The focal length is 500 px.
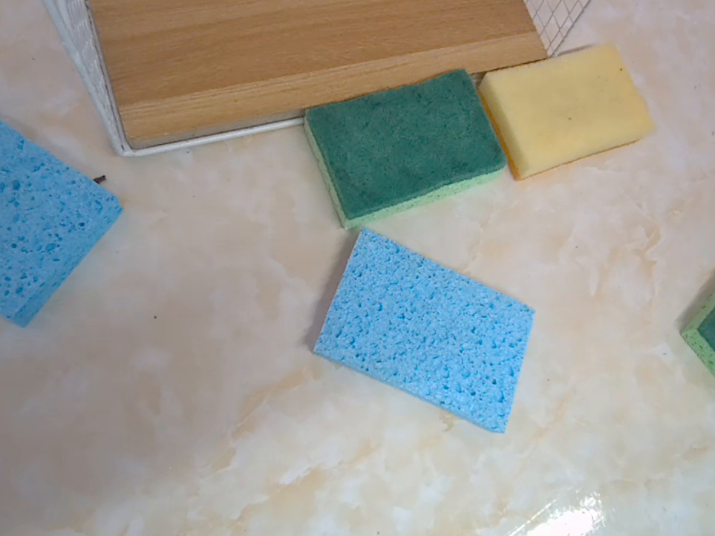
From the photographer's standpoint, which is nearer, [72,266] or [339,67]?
[72,266]

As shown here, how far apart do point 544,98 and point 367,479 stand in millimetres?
262

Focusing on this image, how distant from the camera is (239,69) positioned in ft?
1.045

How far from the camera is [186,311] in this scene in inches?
11.19

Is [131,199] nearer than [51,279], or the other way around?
[51,279]

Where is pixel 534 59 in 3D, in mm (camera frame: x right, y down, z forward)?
(130, -142, 359)

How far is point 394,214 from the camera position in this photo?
321 millimetres

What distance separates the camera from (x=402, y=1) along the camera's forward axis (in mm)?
354

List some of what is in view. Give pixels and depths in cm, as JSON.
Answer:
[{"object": "loose yellow sponge", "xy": [568, 108], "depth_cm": 34.2}]

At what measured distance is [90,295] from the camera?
0.917 ft

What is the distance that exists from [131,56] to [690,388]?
15.95 inches

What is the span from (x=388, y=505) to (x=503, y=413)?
0.080m

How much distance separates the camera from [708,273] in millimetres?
345

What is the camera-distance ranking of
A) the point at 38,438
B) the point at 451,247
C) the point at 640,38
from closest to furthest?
the point at 38,438
the point at 451,247
the point at 640,38

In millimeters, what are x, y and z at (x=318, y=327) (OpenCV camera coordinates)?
(-22, 33, 292)

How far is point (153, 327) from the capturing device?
27.9cm

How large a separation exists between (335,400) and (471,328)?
0.289ft

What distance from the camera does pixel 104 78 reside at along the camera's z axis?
1.028 feet
